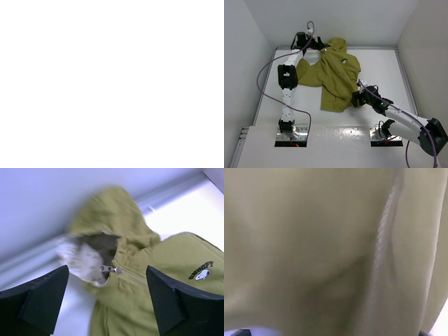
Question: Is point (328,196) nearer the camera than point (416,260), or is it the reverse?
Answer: point (416,260)

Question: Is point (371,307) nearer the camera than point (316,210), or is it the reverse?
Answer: point (371,307)

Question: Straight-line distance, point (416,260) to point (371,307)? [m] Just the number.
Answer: 0.032

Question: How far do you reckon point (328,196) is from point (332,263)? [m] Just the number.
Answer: 0.039

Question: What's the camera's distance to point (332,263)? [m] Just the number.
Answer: 0.197

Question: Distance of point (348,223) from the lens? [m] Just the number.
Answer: 0.198

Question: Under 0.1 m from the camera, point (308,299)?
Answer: nope

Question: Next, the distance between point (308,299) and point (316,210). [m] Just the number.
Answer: 0.051

